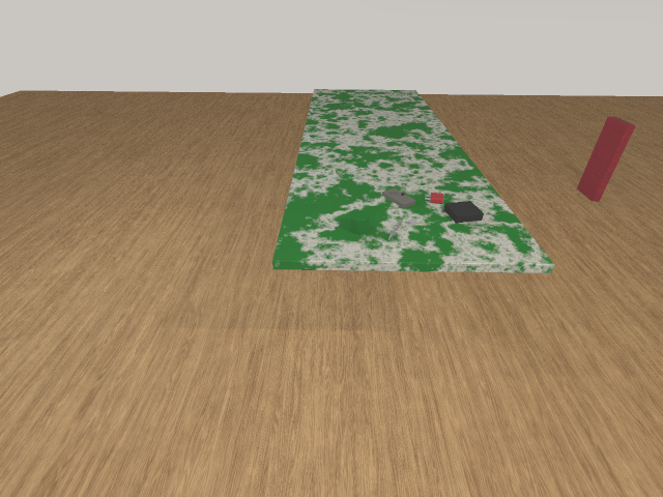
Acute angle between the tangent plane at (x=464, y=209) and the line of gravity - 89°
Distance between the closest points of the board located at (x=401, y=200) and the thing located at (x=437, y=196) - 3.7 centimetres
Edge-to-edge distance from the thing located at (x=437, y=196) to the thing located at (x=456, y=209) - 3.5 centimetres
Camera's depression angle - 35°
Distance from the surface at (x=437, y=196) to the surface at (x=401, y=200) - 12.0 centimetres
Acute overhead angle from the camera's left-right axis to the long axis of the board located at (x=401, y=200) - 57°
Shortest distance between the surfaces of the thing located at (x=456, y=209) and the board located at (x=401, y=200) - 9.1 centimetres
